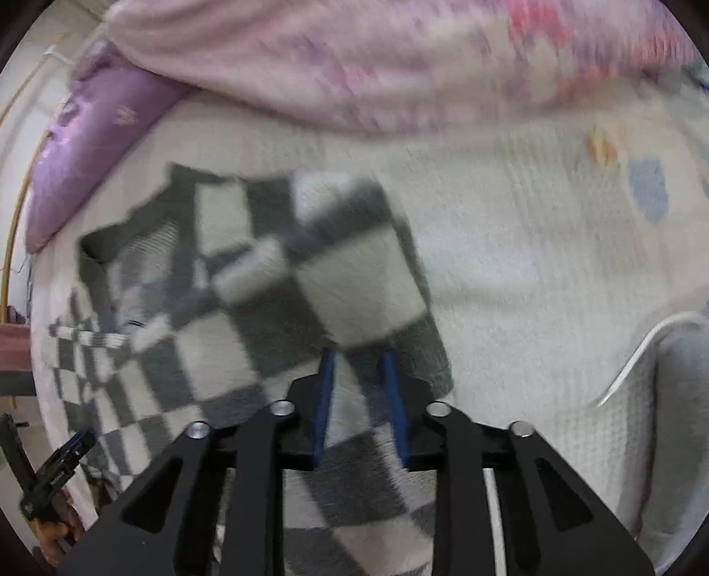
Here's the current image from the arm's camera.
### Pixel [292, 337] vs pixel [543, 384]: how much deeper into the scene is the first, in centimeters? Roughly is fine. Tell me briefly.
Pixel [292, 337] sits 4 cm further back.

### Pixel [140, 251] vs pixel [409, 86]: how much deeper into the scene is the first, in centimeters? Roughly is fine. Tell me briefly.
Pixel [140, 251] sits 6 cm further back.

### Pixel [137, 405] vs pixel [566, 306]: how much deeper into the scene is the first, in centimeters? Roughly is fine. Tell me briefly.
Pixel [137, 405] sits 7 cm further back.

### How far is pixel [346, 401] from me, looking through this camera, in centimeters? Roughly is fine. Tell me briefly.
Close to 14 cm.

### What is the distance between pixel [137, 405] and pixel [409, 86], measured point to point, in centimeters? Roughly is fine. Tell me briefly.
Best guess: 34 cm.

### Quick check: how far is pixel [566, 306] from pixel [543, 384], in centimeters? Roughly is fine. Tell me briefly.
It comes to 4 cm.

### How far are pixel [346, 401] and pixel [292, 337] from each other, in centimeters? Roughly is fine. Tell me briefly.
It comes to 5 cm.

